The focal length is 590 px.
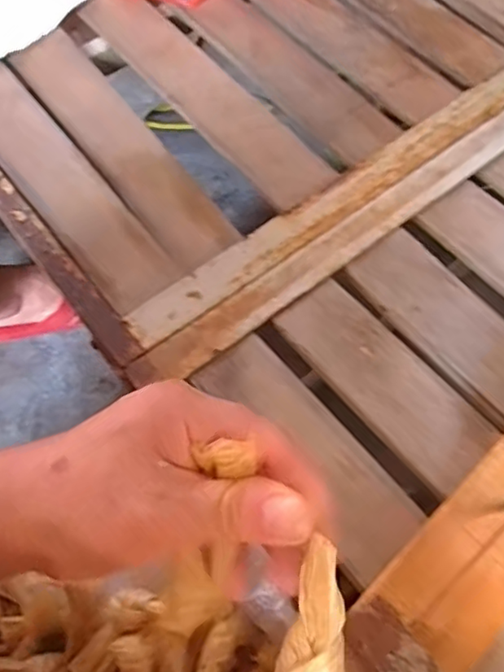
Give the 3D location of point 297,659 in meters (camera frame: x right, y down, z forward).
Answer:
(0.015, 0.109, 0.200)

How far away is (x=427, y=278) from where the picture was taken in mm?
442

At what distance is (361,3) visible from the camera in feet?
1.899

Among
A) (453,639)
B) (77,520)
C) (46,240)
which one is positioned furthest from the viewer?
(46,240)

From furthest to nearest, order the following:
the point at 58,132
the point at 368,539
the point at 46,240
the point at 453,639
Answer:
the point at 58,132 → the point at 46,240 → the point at 368,539 → the point at 453,639

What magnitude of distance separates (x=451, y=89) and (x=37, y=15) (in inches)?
15.41

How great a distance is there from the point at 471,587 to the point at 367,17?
0.508 metres

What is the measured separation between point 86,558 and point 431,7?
1.944 ft

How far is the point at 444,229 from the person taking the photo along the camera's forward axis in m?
0.461

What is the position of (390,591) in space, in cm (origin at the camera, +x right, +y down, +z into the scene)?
(7.3, 13.6, 31.7)

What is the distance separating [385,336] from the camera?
423 mm

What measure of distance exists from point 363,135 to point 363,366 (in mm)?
221

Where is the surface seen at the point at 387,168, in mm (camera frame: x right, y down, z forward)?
(111, -137, 487)

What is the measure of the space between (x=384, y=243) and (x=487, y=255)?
76mm

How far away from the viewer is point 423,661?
0.292m

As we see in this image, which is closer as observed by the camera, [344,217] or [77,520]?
[77,520]

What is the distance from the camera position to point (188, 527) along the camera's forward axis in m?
0.206

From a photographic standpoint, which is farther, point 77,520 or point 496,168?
point 496,168

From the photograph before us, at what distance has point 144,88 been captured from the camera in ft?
2.968

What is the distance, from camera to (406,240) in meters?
0.455

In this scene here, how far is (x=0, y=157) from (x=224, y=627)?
402 millimetres

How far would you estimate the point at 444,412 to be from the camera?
390mm

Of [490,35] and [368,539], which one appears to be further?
[490,35]
